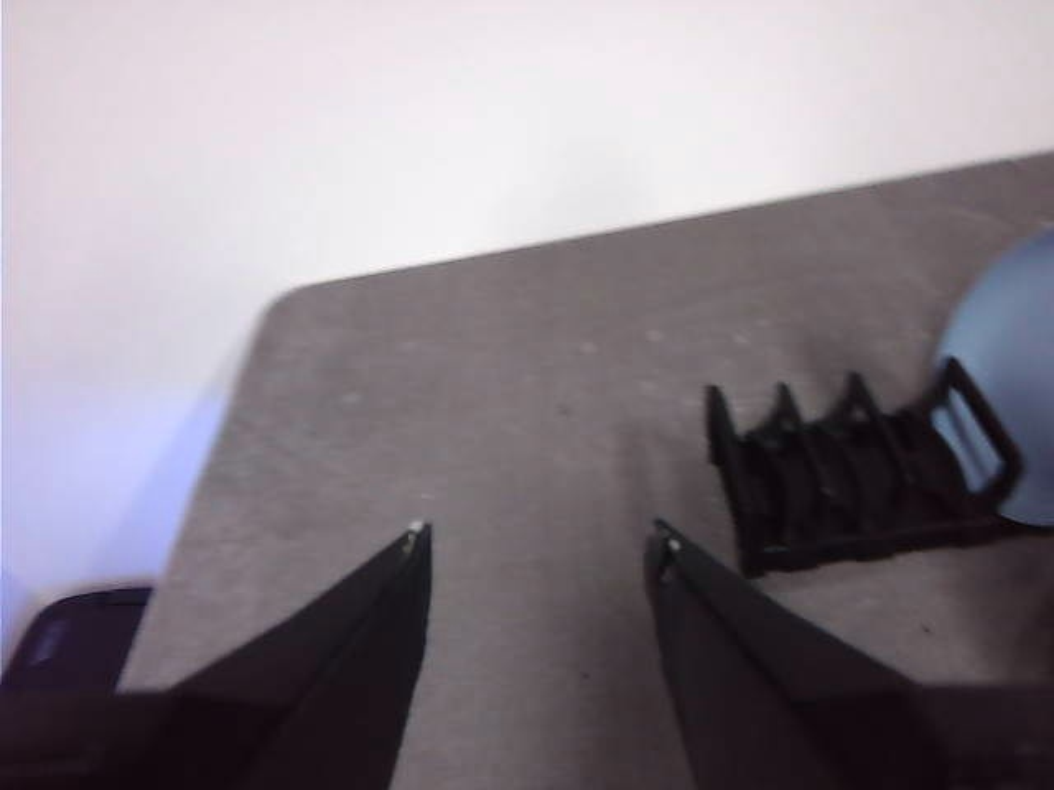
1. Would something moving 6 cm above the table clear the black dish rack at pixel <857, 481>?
no
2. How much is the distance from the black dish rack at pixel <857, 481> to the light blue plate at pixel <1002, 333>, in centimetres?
15.6 cm
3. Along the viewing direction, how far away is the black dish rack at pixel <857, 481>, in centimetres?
53.8 cm
